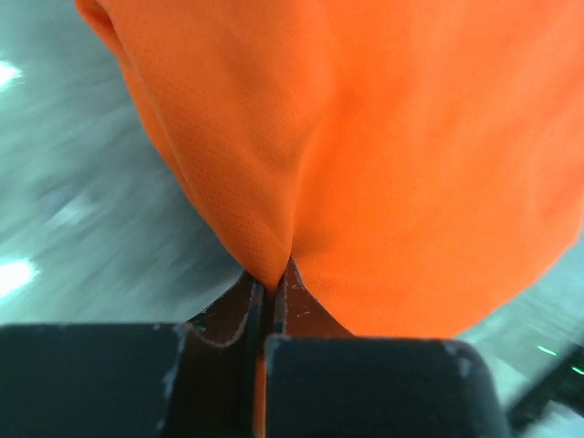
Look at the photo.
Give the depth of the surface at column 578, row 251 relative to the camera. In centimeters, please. About 31.3 cm.
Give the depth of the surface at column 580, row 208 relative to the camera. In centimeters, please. About 24.8 cm.
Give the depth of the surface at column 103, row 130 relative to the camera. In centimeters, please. About 11.0 cm.
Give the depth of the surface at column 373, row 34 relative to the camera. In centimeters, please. About 13.5 cm.
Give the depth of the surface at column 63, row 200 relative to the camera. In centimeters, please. About 11.2 cm.
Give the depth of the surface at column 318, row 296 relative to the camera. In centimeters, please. About 16.2 cm.
